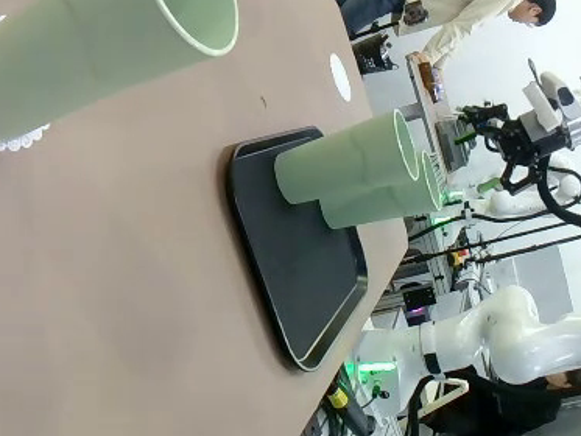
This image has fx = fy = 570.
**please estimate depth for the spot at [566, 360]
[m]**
0.973 meters

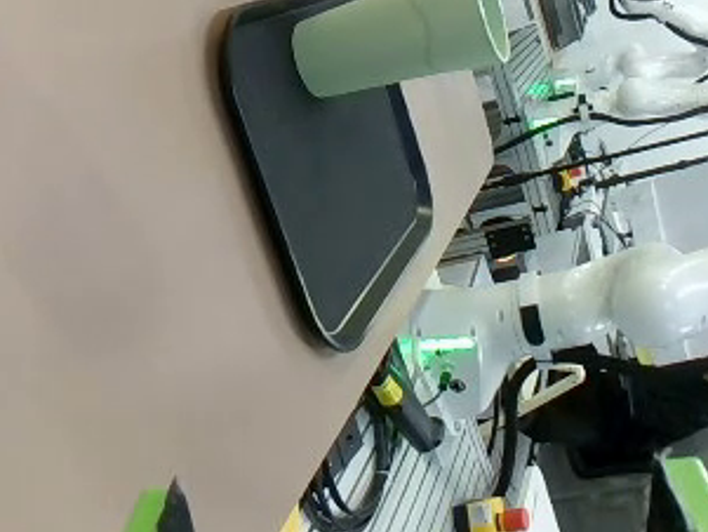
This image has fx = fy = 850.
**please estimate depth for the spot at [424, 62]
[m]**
0.619 meters

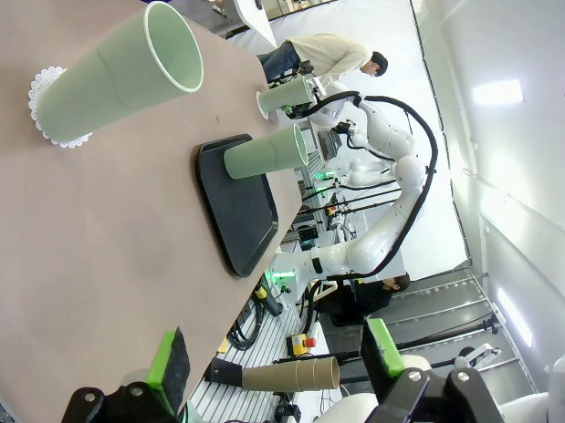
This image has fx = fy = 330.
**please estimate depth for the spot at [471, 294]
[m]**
4.076 meters

